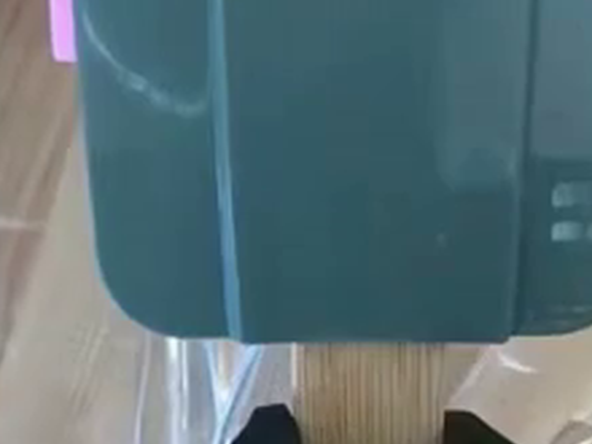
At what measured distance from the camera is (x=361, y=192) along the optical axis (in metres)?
0.09

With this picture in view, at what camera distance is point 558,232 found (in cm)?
9.2

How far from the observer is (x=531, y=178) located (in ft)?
0.29

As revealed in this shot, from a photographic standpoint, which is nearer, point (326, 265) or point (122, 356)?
point (326, 265)

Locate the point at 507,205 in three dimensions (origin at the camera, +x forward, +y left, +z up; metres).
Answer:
(0.090, -0.022, 0.002)

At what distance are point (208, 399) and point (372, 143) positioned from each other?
123mm

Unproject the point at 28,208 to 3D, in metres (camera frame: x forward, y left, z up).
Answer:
(0.172, 0.053, 0.002)

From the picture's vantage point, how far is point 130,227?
94 millimetres

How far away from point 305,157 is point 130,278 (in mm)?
24

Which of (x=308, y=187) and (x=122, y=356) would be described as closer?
(x=308, y=187)

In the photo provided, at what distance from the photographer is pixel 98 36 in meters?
0.09

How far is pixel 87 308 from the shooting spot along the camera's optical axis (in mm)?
184

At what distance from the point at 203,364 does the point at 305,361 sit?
9.7cm

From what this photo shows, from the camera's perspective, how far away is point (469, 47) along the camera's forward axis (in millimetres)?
86

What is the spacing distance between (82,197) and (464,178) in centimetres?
10.2

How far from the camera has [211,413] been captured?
0.20 metres

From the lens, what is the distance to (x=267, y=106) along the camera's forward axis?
0.09 m

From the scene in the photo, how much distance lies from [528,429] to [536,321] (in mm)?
129

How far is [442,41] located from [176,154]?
0.094 feet

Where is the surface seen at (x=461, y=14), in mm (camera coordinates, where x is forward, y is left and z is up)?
(85, -16, 19)
